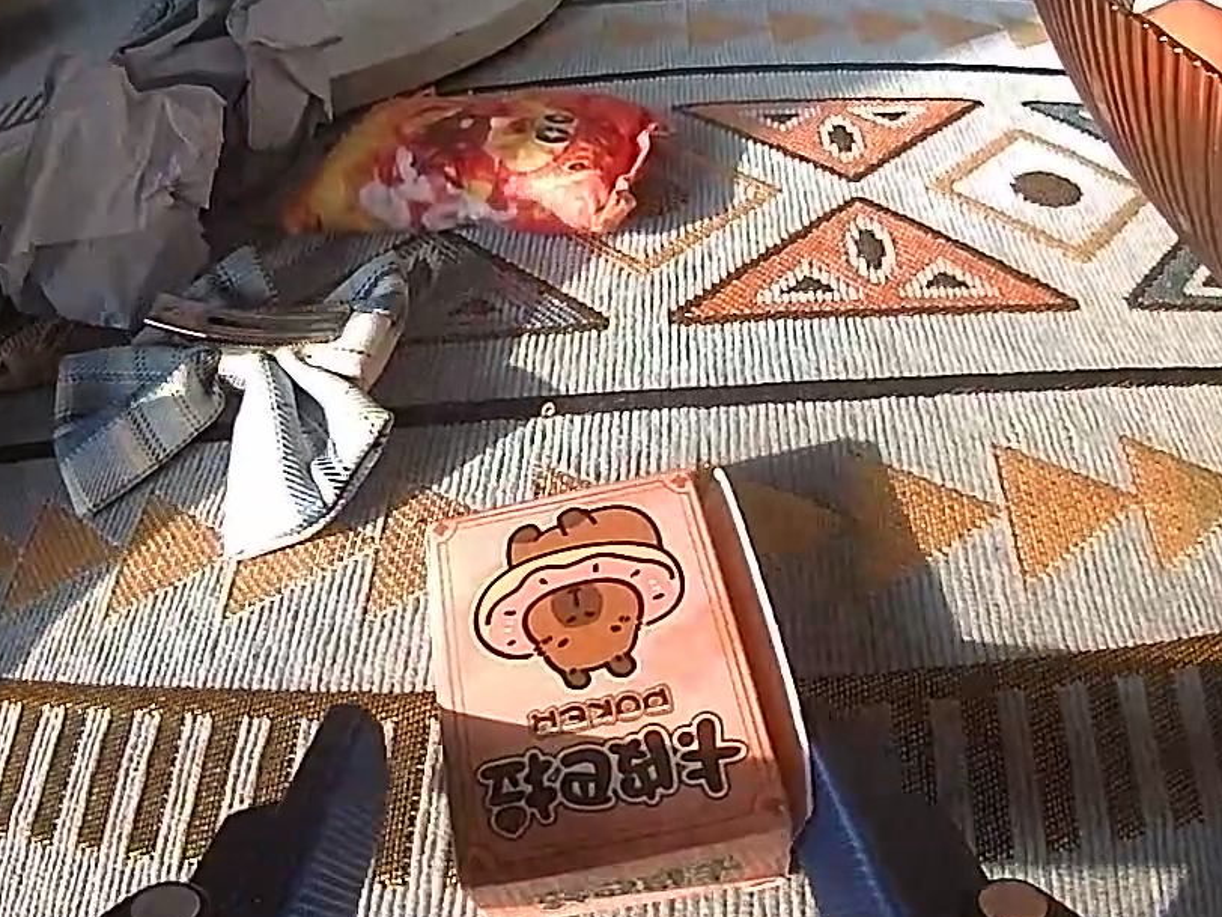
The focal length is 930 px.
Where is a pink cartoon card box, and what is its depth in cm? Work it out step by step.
Pixel: (619, 708)
Opposite edges: (443, 730), (785, 663)
Size in pixels = √((785 − 443)² + (730 − 663)²) = 349 px
Real size ≈ 4.3 cm
Distance from the camera = focal length × real size / size in pixels = 930 × 4.3 / 349 = 11.5 cm
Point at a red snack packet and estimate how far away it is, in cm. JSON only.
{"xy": [426, 157], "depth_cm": 19.9}
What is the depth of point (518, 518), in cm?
13.0
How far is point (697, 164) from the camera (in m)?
0.218
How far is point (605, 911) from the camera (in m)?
0.115
